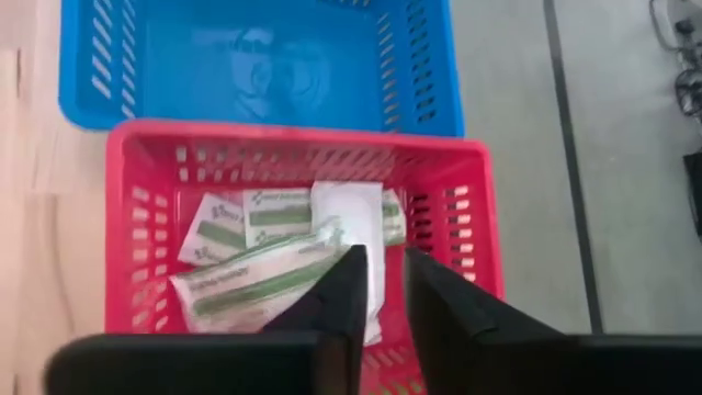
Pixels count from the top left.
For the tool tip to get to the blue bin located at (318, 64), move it 1.2 in left, 2.2 in up and 4.7 in forward.
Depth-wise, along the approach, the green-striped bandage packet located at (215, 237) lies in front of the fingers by 2.1 in.
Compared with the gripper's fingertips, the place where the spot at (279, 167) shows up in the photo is higher.
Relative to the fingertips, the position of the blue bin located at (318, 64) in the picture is higher.
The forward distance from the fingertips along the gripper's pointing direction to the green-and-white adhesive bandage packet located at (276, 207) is 2.7 in.
